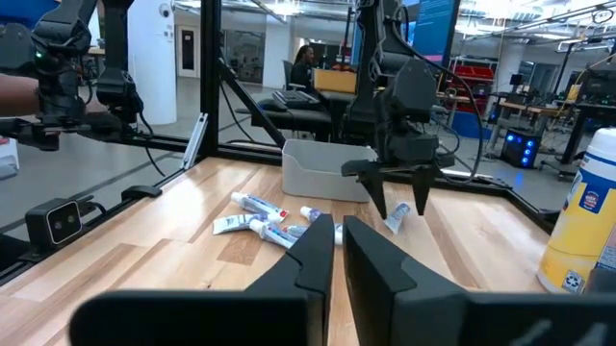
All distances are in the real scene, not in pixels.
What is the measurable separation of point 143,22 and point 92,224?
3.615 metres

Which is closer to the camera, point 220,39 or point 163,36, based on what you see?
point 220,39

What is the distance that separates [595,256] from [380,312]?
1.417 ft

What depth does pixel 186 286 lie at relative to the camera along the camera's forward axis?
34.0cm

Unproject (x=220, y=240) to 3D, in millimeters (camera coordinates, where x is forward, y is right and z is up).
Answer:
(437, -123, -93)

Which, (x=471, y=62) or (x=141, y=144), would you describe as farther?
(x=471, y=62)

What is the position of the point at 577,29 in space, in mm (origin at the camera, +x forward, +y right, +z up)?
(4378, 3790, 2051)

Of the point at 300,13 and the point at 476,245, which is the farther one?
the point at 300,13

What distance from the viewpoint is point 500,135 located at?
4441mm

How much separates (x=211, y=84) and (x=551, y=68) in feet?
17.370

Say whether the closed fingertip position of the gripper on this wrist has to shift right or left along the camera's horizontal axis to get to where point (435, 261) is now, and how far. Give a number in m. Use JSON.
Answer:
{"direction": "right", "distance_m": 0.169}

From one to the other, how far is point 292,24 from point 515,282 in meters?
4.521

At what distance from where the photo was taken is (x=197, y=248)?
41.3 centimetres

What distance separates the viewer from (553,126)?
12.845 ft

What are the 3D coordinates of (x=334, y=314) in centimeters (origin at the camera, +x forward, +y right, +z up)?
(32.5, 2.7, -14.6)

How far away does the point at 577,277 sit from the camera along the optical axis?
37.1 cm

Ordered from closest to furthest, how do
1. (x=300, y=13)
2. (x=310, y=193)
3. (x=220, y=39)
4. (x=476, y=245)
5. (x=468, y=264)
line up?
1. (x=468, y=264)
2. (x=476, y=245)
3. (x=310, y=193)
4. (x=220, y=39)
5. (x=300, y=13)

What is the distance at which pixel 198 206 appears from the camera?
20.91 inches

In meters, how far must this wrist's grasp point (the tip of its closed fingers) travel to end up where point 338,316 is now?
0.250

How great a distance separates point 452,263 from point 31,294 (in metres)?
0.498

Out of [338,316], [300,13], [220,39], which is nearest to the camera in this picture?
[338,316]

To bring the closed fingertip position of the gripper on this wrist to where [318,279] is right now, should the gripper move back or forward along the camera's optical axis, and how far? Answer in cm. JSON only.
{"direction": "back", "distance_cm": 4.6}

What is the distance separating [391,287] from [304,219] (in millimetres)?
469

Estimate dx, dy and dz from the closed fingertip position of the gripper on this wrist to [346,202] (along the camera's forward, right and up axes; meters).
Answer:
(0.500, 0.064, -0.036)

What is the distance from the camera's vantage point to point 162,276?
0.352 m

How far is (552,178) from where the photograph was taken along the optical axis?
136.71 inches

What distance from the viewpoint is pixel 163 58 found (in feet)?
11.197
